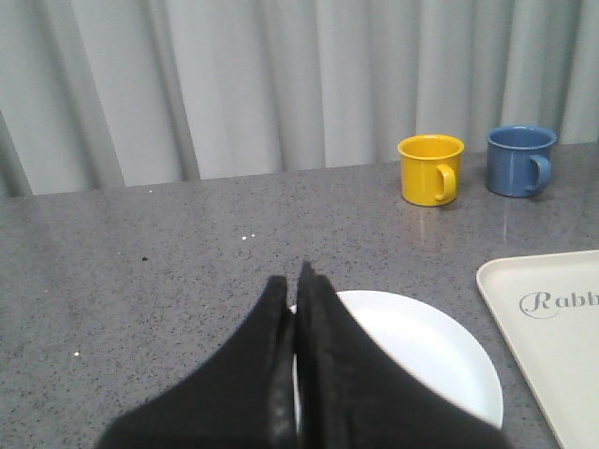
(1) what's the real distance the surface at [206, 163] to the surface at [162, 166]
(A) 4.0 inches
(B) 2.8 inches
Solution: B
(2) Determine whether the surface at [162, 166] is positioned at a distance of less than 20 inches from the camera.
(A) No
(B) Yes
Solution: A
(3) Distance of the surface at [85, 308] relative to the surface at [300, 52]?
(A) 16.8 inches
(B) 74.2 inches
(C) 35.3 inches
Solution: A
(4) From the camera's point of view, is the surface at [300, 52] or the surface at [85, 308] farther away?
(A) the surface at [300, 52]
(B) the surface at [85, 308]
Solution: A
